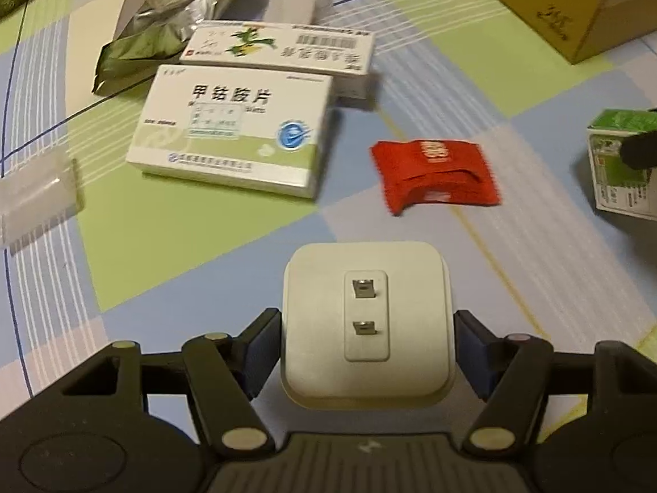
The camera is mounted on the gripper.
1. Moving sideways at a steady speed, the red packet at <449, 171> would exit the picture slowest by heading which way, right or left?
left
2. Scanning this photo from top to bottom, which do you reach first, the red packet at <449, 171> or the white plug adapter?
the red packet
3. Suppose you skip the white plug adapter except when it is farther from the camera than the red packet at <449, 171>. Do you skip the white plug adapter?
yes
